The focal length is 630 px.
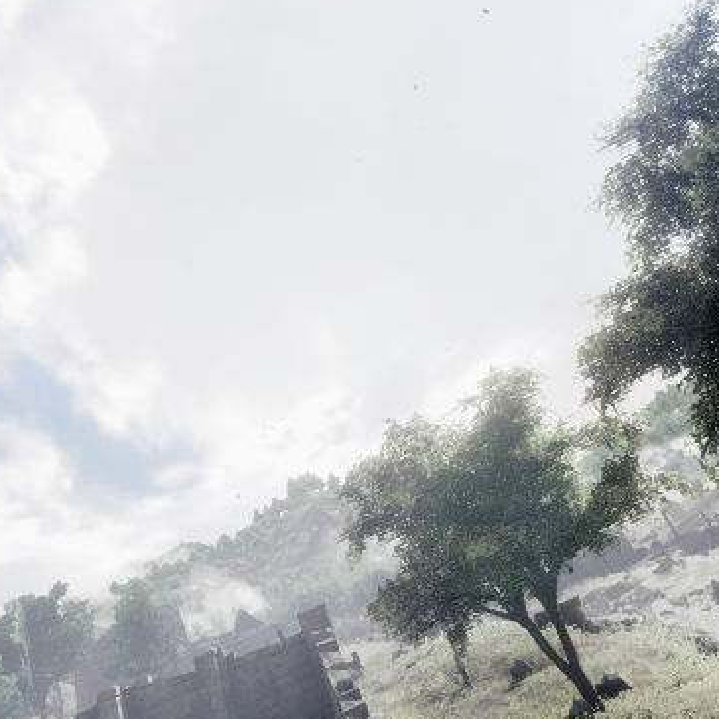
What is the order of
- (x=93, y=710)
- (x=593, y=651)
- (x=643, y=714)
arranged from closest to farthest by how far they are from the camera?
(x=643, y=714) < (x=593, y=651) < (x=93, y=710)

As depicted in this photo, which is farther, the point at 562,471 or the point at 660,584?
the point at 660,584

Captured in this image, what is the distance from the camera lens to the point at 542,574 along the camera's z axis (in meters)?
18.0

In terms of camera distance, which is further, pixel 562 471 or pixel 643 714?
pixel 562 471

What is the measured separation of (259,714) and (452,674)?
8.50m

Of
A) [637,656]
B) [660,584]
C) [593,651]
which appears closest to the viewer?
[637,656]

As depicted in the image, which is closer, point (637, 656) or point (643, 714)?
point (643, 714)

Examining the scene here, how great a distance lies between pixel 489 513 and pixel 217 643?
5910 cm

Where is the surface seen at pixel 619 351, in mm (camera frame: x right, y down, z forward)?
(4904, -129, 12420)

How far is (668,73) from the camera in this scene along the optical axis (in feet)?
41.7

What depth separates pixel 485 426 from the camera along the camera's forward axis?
17.2 meters

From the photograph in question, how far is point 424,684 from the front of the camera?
29116 mm

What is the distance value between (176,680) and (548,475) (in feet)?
62.7

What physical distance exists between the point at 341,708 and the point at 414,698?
29.9 feet

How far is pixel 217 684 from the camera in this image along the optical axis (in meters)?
27.0

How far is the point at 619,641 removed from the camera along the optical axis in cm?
2505

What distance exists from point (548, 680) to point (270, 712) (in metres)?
12.4

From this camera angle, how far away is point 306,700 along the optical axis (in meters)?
27.4

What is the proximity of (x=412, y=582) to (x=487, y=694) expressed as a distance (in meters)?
5.75

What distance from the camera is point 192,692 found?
27.2m

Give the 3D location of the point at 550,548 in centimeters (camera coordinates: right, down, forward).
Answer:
(499, 506, 1716)

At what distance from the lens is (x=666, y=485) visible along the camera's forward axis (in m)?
18.0

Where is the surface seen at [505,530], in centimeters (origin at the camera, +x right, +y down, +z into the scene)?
(362, 438, 1633)
